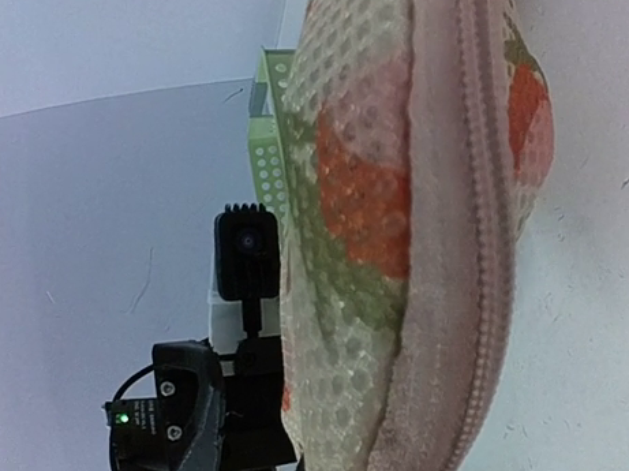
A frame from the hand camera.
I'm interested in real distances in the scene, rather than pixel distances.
Prompt: How much is the distance from the point at (104, 100) to the point at (133, 78)? A rough figure will do. Don't use digits.
Response: nine centimetres

Prompt: Is the point at (63, 142) more than 40 centimetres from where the picture was taken? Answer yes or no.
Response: yes

Prompt: Which is closer to where the photo was taken from, the point at (133, 78) or the point at (464, 318)?
Response: the point at (464, 318)

Prompt: The point at (120, 36) vs the point at (104, 100): is the first one nearer the camera? Answer yes or no.
Response: yes

